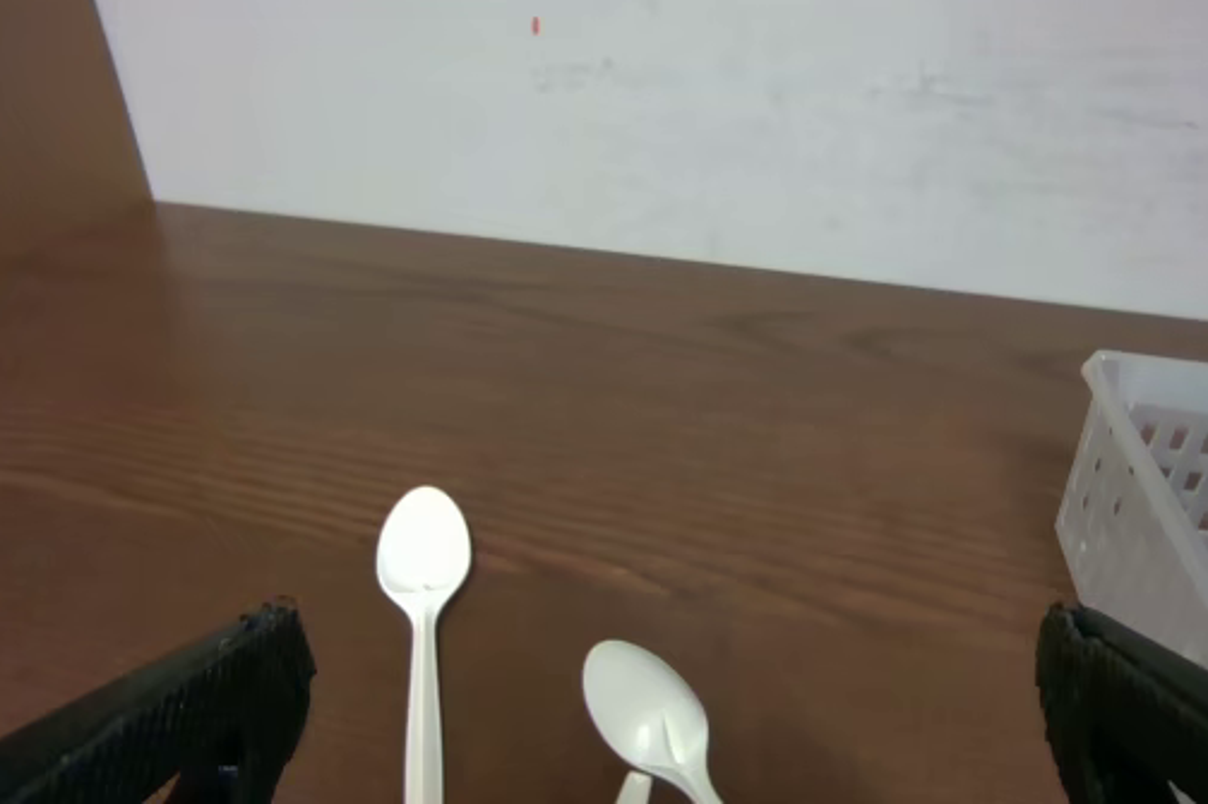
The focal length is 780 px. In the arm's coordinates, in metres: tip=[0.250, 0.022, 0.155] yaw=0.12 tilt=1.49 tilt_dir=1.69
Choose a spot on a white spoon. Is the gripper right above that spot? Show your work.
White spoon: at (642, 704)
Going straight down, the gripper lands: below the image
Offset right in the image ≈ 0.003 m
Offset up in the image ≈ 0.110 m
Image right, in the arm's axes = (cos(yaw), sin(yaw)) = (cos(0.12), sin(0.12)) = (0.993, 0.120)
Image up, in the arm's axes = (-sin(yaw), cos(yaw)) = (-0.120, 0.993)
Move = offset right * image right + offset up * image up = 0.003 * (0.993, 0.120) + 0.110 * (-0.120, 0.993) = (-0.010, 0.110) m
New position = tip + move = (0.250, 0.022) + (-0.010, 0.110) = (0.240, 0.132) m
Distance to move = sqrt((-0.010)^2 + 0.110^2) = 0.110 m
Lined up (within 0.02 m)? 0.110 >= 0.02, so no
